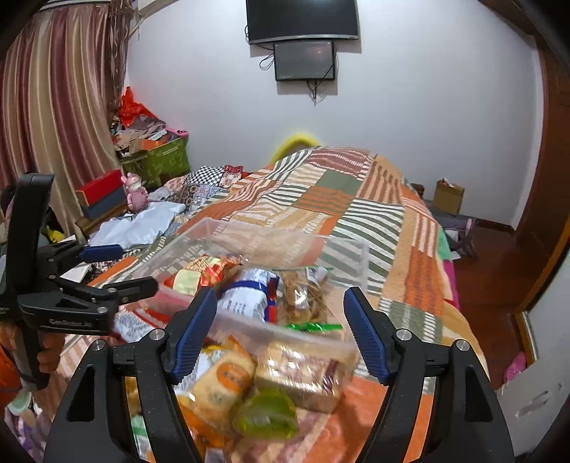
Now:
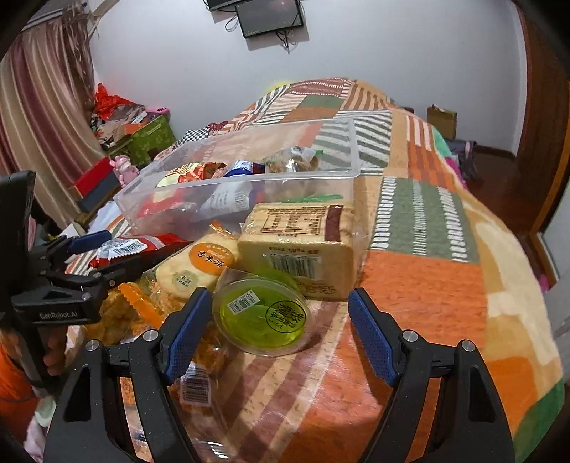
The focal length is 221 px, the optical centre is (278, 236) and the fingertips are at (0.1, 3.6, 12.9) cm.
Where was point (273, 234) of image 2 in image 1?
[284, 376]
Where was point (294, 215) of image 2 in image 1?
[302, 362]
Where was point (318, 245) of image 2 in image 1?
[315, 392]
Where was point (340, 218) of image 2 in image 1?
[335, 371]
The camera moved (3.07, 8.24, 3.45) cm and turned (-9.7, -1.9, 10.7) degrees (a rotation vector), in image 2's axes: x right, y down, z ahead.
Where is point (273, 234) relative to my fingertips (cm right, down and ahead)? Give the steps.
Match in image 1: (284, 376)
Lens distortion: too large to triangulate
Depth ≈ 13.1 cm
Right of the camera = (x - centre x) · depth / focal length = (273 - 278) · 13.1 / 221 = -0.3 cm
Down from the camera = (y - centre y) · depth / focal length = (234 - 236) · 13.1 / 221 = -0.1 cm
Offset = (right, down, depth) - fingertips = (-0.3, -0.1, 13.1) - (0.1, 3.6, 12.9) = (-0.4, -3.7, 0.2) cm
Is that point where the fingertips would close? no
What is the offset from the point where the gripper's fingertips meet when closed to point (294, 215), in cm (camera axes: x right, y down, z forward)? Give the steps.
Match in image 1: (302, 362)
Lens distortion: too large to triangulate
Depth ≈ 13.7 cm
Right of the camera = (x - centre x) · depth / focal length = (294 - 278) · 13.7 / 221 = 1.0 cm
Down from the camera = (y - centre y) · depth / focal length = (215 - 236) · 13.7 / 221 = -1.3 cm
Offset = (right, down, depth) - fingertips = (1.0, -1.3, 13.7) - (0.1, 3.6, 12.9) = (0.9, -4.9, 0.8) cm
Is that point where the fingertips would close? no
